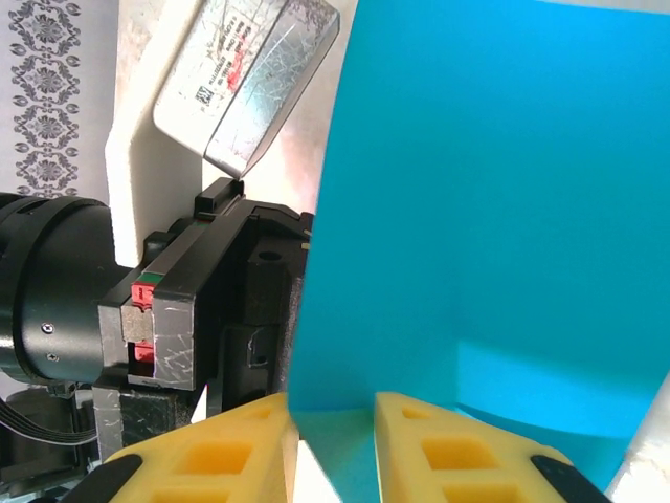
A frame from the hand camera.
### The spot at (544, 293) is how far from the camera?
10.4 cm

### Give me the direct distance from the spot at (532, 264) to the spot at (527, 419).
4.3 cm

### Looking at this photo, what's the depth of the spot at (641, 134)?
9.5 cm

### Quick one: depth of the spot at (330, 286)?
9.1 cm

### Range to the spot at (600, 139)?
9.7 cm

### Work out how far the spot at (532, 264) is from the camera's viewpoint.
10.3 cm

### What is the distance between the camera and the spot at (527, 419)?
11.1 cm

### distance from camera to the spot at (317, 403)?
9.3 cm

